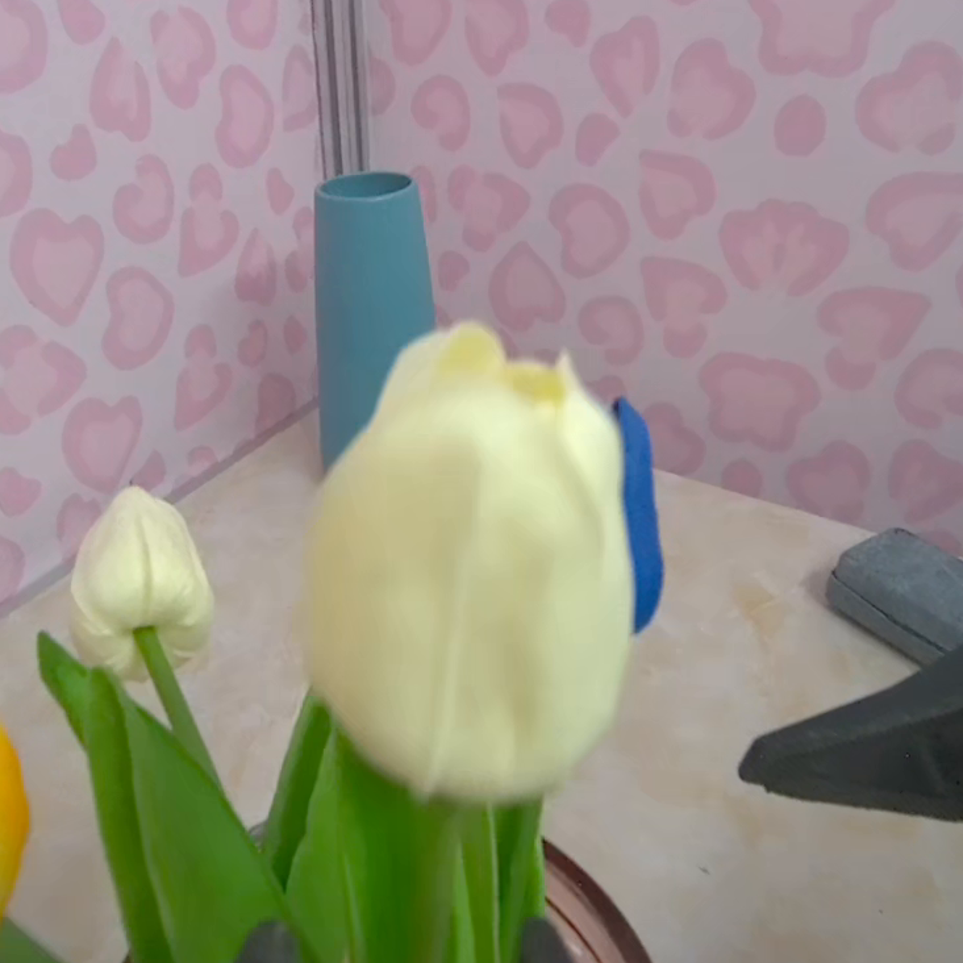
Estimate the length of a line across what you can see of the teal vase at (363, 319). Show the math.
Real span ≈ 8.4 cm
Edges: (317, 321), (434, 317)
Apparent span = sqrt((434 - 317)^2 + (321 - 317)^2) = 117 px
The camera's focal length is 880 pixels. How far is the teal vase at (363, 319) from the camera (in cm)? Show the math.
Depth = focal length * real span / apparent span = 880 * 8.4 / 117 = 63.2 cm
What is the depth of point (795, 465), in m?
0.714
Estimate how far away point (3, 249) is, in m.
0.570
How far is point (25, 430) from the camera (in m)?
0.613
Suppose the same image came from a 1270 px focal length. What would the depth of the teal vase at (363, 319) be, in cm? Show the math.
Depth = focal length * real span / apparent span = 1270 * 8.4 / 117 = 91.2 cm
